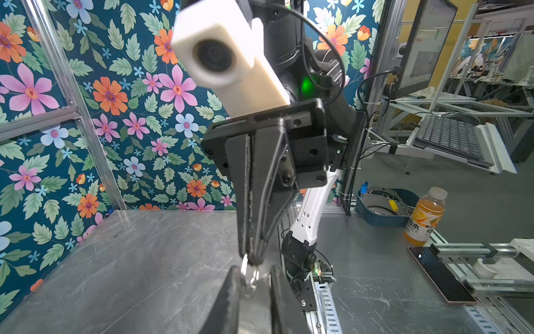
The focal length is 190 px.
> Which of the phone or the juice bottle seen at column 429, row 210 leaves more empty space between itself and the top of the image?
the phone
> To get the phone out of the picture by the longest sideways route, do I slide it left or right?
left
